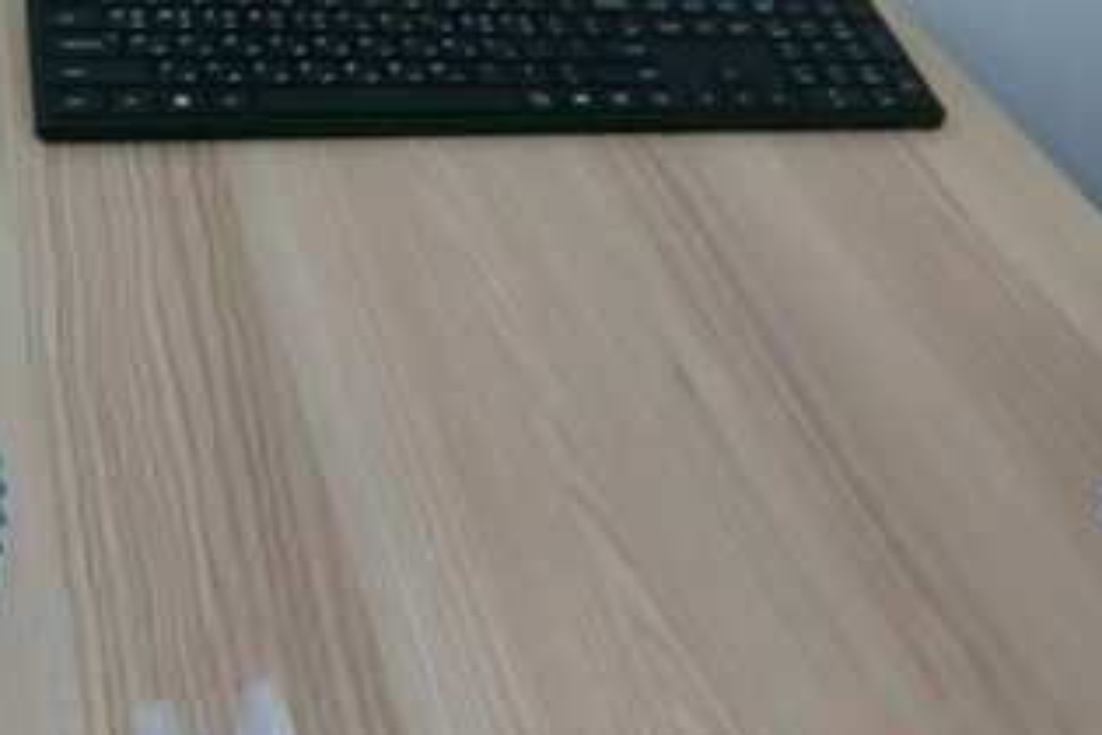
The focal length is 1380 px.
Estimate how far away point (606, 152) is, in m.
0.610
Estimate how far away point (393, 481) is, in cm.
44.2
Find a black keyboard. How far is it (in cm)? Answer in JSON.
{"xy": [145, 50], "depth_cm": 56.6}
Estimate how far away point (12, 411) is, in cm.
42.9
